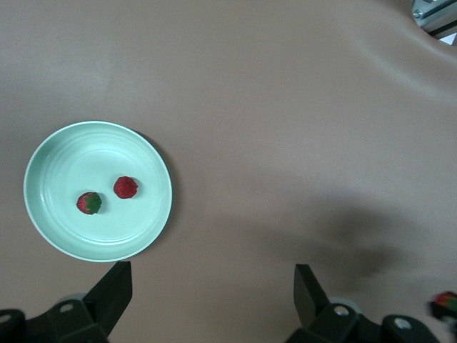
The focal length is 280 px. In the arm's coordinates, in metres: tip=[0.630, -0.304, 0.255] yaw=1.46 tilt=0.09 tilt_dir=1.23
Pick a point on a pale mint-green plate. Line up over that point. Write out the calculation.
Pale mint-green plate: at (84, 156)
Going straight down, the gripper lands at: (208, 197)
Error right in the picture ≈ -0.175 m
Error up in the picture ≈ 0.067 m
Picture right, in the arm's axes = (cos(yaw), sin(yaw)) = (cos(1.46), sin(1.46)) = (0.111, 0.994)
Picture up, in the arm's axes = (-sin(yaw), cos(yaw)) = (-0.994, 0.111)
Move = error right · picture right + error up · picture up = -0.175 · (0.111, 0.994) + 0.067 · (-0.994, 0.111) = (-0.086, -0.167) m
Goal = tip + move = (0.630, -0.304) + (-0.086, -0.167) = (0.544, -0.471) m
Length of the move = √((-0.086)² + (-0.167)²) = 0.188 m
Already lined up (within 0.02 m)? 0.188 ≥ 0.02, so no
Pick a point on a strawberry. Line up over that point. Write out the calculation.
Strawberry: at (89, 201)
Going straight down, the gripper lands at: (208, 197)
Error right in the picture ≈ -0.163 m
Error up in the picture ≈ 0.006 m
Picture right, in the arm's axes = (cos(yaw), sin(yaw)) = (cos(1.46), sin(1.46)) = (0.111, 0.994)
Picture up, in the arm's axes = (-sin(yaw), cos(yaw)) = (-0.994, 0.111)
Move = error right · picture right + error up · picture up = -0.163 · (0.111, 0.994) + 0.006 · (-0.994, 0.111) = (-0.024, -0.161) m
Goal = tip + move = (0.630, -0.304) + (-0.024, -0.161) = (0.606, -0.465) m
Length of the move = √((-0.024)² + (-0.161)²) = 0.163 m
Already lined up (within 0.02 m)? 0.163 ≥ 0.02, so no
